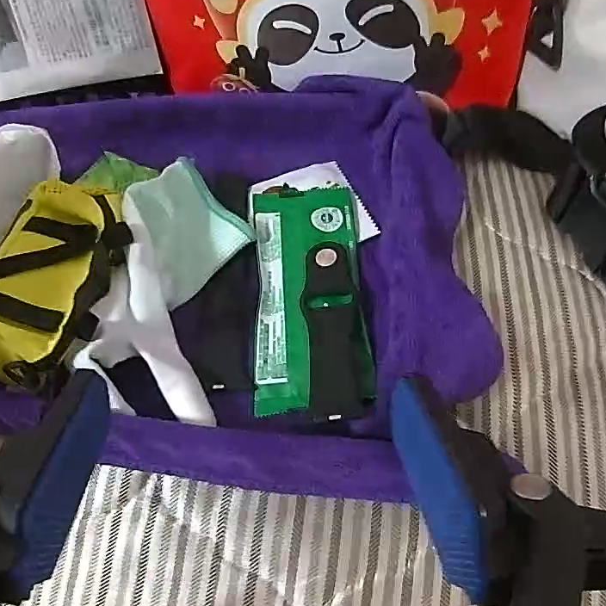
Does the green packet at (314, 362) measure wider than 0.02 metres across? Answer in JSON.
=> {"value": true}
